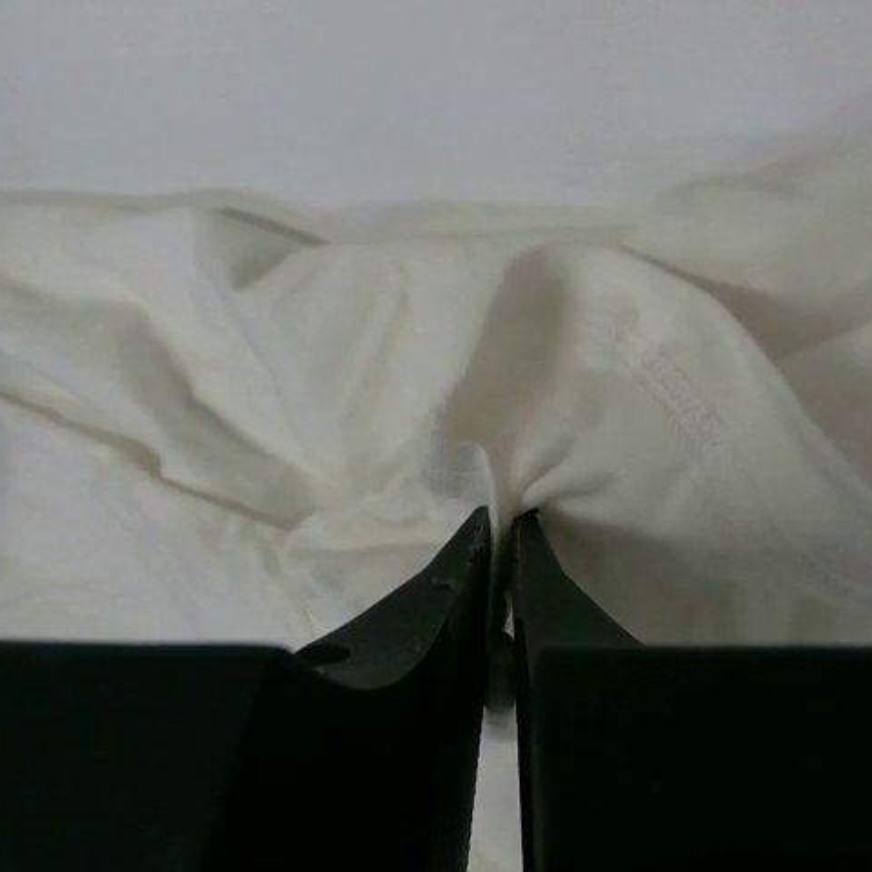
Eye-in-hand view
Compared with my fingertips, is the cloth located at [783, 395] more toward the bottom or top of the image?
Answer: Top.
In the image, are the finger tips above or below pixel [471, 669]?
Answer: Above.
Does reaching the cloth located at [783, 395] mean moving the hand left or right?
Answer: Right.
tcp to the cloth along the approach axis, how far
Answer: 2.3 cm.
